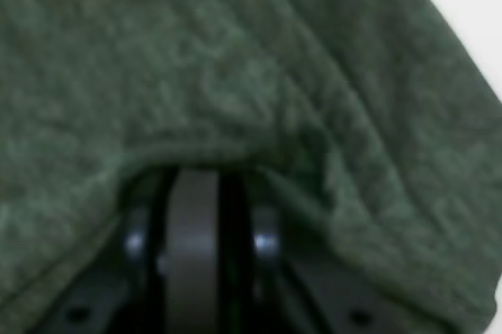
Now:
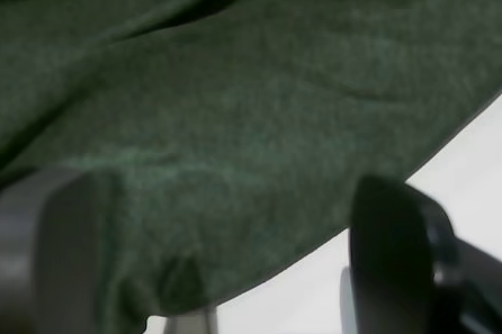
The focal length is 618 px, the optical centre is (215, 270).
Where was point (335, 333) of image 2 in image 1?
out of view
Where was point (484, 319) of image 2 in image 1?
on the gripper
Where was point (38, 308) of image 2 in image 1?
on the gripper
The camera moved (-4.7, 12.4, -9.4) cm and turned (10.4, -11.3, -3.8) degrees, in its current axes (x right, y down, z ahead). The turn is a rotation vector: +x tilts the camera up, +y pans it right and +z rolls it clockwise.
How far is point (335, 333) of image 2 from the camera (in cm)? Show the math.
Same point in image 1: out of view, so can't triangulate
Depth by eye ≈ 21.6 cm
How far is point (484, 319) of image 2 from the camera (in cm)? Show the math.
Same point in image 1: it moves with the camera, so can't triangulate
Depth by eye ≈ 7.6 cm
